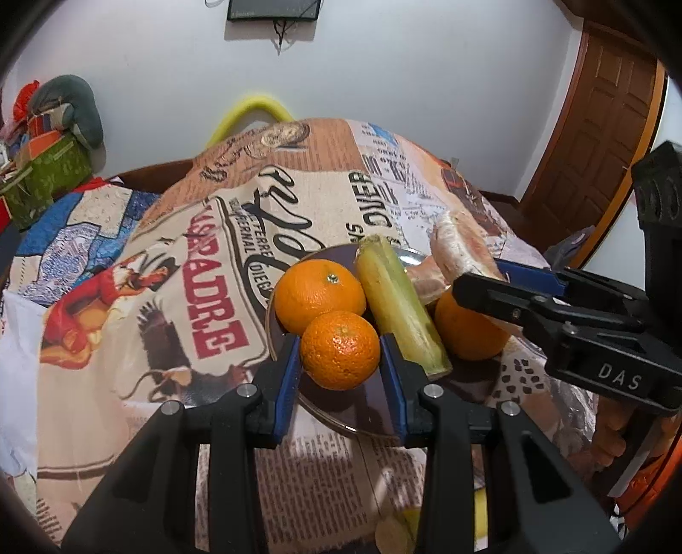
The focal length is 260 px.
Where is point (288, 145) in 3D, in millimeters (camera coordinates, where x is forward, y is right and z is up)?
(405, -92, 223)

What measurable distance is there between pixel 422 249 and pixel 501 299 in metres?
0.210

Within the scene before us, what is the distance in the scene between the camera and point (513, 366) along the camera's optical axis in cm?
19.1

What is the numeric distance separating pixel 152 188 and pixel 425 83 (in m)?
1.394

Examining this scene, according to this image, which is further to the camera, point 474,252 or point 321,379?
point 474,252

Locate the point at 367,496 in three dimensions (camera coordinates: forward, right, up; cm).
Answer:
(11.5, 1.5, -13.3)

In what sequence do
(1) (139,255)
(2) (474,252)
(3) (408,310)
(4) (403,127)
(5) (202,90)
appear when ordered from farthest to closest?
(4) (403,127) > (5) (202,90) > (1) (139,255) > (3) (408,310) > (2) (474,252)

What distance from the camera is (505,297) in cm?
10.4

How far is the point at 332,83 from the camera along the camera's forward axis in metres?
1.039

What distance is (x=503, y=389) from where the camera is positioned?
17.5cm

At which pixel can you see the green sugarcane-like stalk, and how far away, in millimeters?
[401, 307], 167 millimeters

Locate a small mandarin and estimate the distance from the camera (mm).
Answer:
(341,349), 104 mm

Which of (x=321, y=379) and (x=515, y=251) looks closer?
(x=321, y=379)

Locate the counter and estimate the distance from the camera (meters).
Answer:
[128,307], 0.162 meters

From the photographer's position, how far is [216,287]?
202 millimetres

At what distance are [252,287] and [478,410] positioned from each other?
0.648ft

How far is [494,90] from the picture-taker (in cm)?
116.1

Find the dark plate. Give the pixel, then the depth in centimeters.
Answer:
(367,409), 14.9 centimeters

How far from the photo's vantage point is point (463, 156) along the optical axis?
153.6 centimetres

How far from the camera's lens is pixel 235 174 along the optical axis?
0.395 meters

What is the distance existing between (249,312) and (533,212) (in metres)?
2.316
